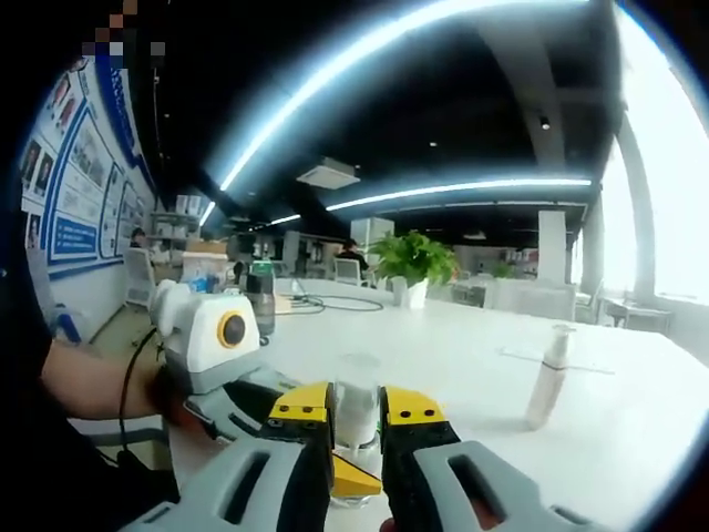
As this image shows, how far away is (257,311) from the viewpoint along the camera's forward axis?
1.515ft

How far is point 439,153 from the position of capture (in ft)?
9.80

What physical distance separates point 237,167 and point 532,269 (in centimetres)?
646.4

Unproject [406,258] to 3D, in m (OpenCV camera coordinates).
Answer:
(0.163, -0.062, 0.906)

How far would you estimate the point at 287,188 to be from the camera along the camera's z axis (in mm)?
4592

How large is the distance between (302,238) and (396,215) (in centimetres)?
228.1

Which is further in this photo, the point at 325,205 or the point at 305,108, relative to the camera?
the point at 325,205

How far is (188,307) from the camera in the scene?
0.13 m

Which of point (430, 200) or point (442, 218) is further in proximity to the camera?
point (442, 218)

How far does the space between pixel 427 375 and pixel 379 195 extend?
4.64 m

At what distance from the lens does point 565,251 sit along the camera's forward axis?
11.703 ft

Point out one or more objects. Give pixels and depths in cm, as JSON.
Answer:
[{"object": "cover", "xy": [356, 401], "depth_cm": 11.0}, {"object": "potted plant", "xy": [410, 259], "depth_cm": 90.4}]

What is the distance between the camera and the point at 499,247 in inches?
188.98

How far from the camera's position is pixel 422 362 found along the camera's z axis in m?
0.42

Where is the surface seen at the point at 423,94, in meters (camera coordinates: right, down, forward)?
(0.639, -1.933, 1.923)

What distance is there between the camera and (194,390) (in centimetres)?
11.3

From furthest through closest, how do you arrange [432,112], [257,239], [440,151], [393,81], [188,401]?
[257,239], [440,151], [432,112], [393,81], [188,401]

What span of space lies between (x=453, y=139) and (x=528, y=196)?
2306mm
